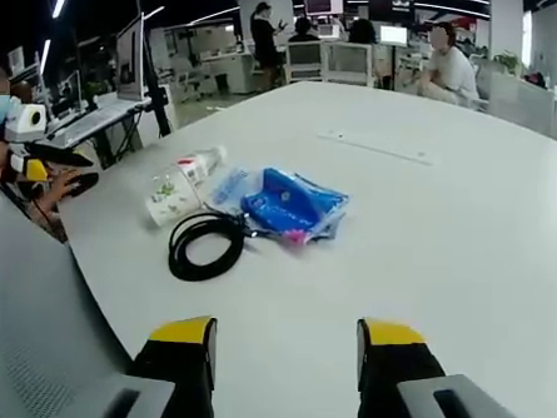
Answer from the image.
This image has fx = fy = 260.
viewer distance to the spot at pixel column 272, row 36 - 125.2 inches
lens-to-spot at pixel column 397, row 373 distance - 2.6 inches
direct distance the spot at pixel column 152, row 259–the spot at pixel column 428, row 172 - 20.1 inches
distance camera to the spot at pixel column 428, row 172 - 17.8 inches
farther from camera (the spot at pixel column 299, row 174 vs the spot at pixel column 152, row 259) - the spot at pixel column 299, row 174
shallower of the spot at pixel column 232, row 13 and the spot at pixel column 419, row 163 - the spot at pixel column 419, row 163
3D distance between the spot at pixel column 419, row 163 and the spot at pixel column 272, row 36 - 141.8 inches
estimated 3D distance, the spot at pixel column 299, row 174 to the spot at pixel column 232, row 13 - 254.2 inches
